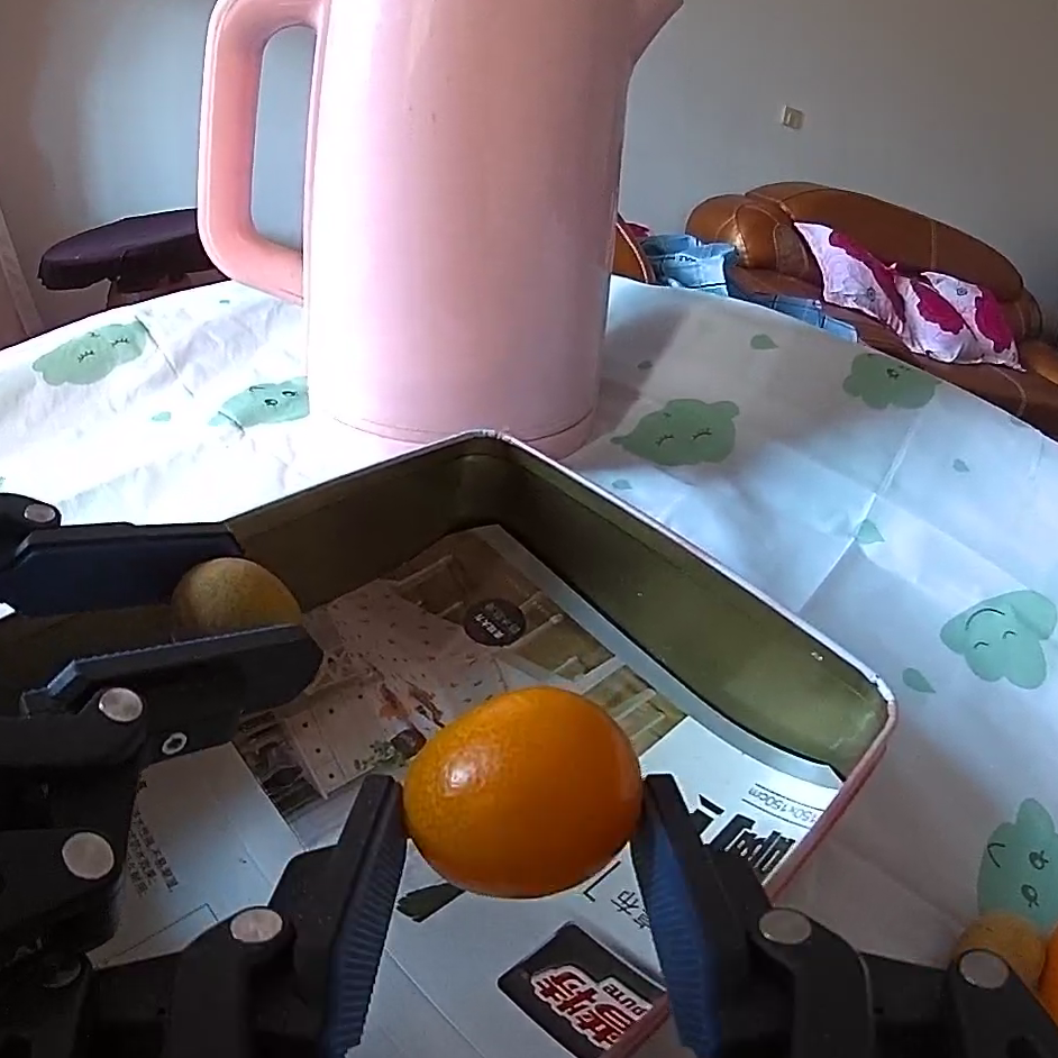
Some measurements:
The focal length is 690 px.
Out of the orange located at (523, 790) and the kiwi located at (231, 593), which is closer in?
orange
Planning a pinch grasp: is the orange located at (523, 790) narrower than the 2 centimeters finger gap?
Nope
